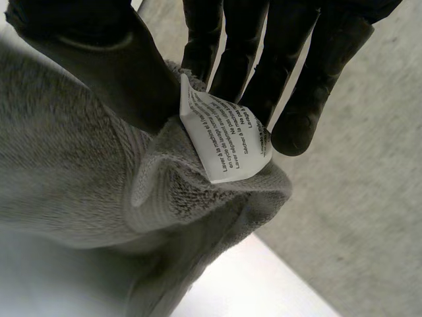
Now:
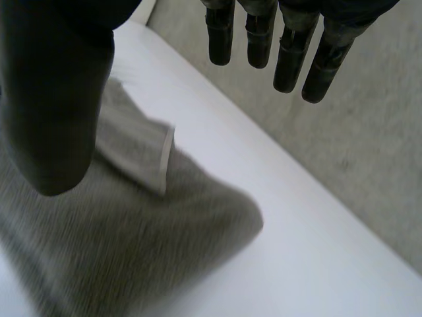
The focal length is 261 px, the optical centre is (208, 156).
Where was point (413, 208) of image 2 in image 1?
[320, 247]
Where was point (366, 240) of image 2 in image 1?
[284, 278]
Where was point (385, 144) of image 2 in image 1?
[294, 194]
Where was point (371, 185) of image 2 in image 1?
[288, 229]
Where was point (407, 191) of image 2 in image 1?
[314, 232]
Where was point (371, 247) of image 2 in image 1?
[287, 284]
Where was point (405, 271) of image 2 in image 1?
[317, 303]
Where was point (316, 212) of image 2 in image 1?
[237, 257]
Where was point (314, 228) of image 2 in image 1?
[232, 272]
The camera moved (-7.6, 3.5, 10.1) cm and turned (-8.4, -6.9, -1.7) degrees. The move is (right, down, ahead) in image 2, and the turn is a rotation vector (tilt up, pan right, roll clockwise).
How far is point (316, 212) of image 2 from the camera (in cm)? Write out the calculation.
In image 1: (237, 257)
Lens distortion: small
Without the rotation = (237, 257) rotated by (8.4, 6.9, 1.7) degrees = (265, 218)
Disparity in x = 265 − 316 = -51 px
Pixels from centre = 265 − 208 = 57 px
Depth = (focal length × move right − pixels from centre × move ahead) ÷ disparity = (261 × (-7.6) − 57 × 10.1) ÷ (-51) = (-1983.6 − 575.7) ÷ (-51) = -2559.3 ÷ (-51) = 50.2 cm
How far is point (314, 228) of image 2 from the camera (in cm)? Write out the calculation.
In image 1: (232, 272)
Lens distortion: small
Without the rotation = (232, 272) rotated by (8.4, 6.9, 1.7) degrees = (259, 231)
Disparity in x = 259 − 314 = -55 px
Pixels from centre = 259 − 208 = 51 px
Depth = (focal length × move right − pixels from centre × move ahead) ÷ disparity = (261 × (-7.6) − 51 × 10.1) ÷ (-55) = (-1983.6 − 515.1) ÷ (-55) = -2498.7 ÷ (-55) = 45.4 cm
